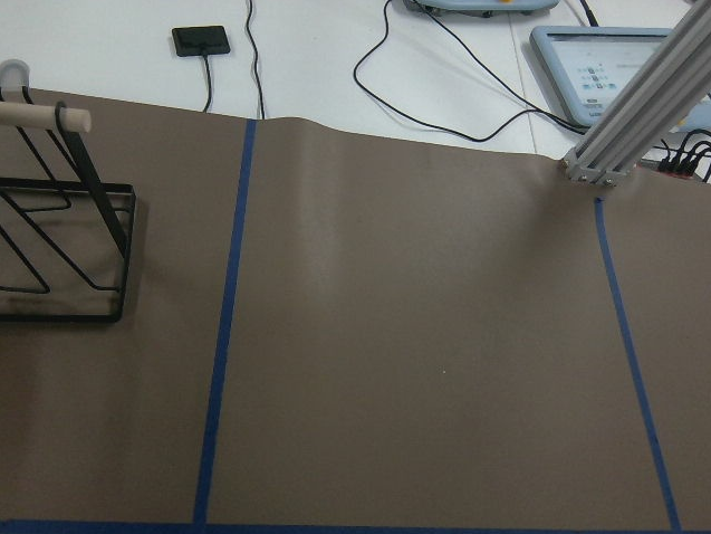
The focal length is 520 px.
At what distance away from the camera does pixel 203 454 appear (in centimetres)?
40.5

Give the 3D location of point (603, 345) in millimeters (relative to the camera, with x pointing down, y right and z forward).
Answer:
(78, 247, 515)

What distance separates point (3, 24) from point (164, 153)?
39.0 centimetres

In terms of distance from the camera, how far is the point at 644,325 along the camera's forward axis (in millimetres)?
535

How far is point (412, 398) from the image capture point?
456mm

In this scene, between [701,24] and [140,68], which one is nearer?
[701,24]

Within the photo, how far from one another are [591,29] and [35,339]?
0.93 meters

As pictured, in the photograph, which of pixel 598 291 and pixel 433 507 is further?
pixel 598 291

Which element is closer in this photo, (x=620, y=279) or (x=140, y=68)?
(x=620, y=279)

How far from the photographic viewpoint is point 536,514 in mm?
430

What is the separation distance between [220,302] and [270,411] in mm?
107

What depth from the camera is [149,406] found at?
413 millimetres

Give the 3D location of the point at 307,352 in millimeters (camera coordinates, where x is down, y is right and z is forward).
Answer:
(75, -42, 457)

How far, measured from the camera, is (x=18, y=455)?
38.1cm

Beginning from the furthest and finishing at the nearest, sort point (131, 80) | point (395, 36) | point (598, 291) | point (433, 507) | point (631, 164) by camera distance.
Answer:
point (395, 36) > point (131, 80) > point (631, 164) > point (598, 291) > point (433, 507)

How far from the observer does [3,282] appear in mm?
432

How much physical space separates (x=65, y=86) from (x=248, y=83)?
9.14 inches

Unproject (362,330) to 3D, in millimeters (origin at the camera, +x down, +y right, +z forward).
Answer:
(58, 6, 476)

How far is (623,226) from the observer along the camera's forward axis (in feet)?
1.94

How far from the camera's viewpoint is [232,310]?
46.2cm

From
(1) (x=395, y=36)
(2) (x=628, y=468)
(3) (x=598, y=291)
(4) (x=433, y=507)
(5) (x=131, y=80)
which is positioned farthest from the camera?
(1) (x=395, y=36)

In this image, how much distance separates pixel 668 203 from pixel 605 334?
0.21 m

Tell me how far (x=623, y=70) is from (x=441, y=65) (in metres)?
0.31
